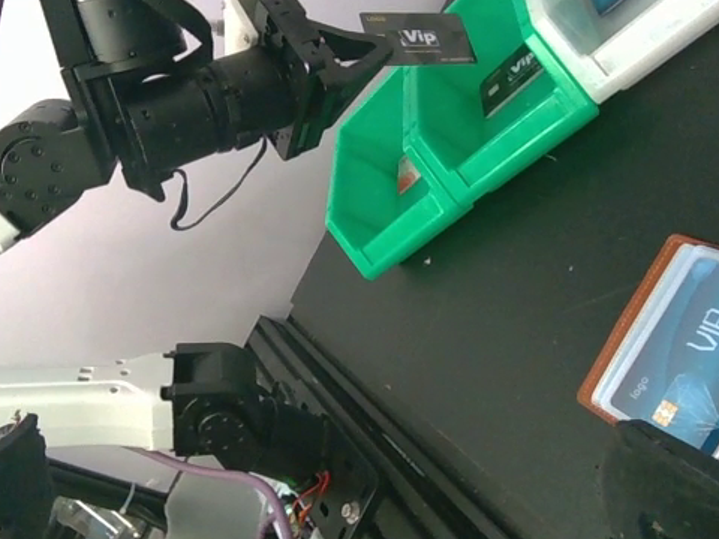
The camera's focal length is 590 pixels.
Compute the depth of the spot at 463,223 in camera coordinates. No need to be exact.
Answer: 50 cm
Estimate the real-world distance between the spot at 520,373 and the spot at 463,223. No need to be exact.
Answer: 16 cm
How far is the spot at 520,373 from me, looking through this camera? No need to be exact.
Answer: 38 cm
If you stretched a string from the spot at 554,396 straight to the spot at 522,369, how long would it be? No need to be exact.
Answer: 3 cm
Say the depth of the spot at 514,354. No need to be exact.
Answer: 39 cm
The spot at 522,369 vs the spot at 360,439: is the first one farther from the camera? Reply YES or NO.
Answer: NO
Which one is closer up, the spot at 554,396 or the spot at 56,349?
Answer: The spot at 554,396
